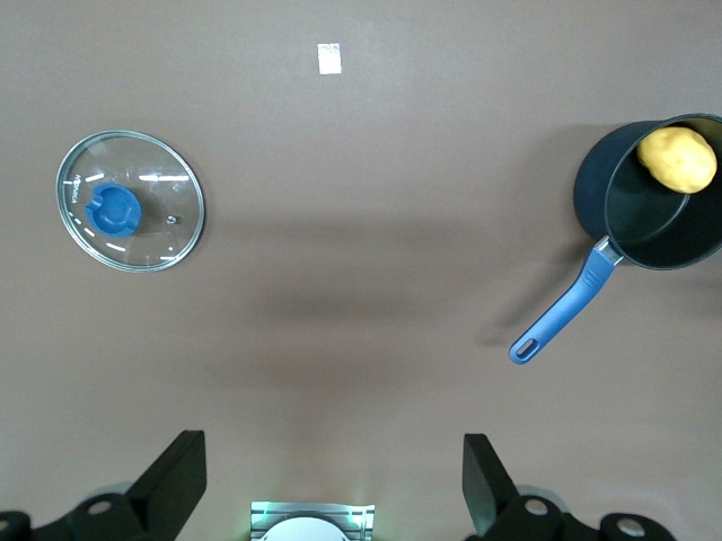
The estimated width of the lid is 0.17 m.
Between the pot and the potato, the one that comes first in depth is the potato.
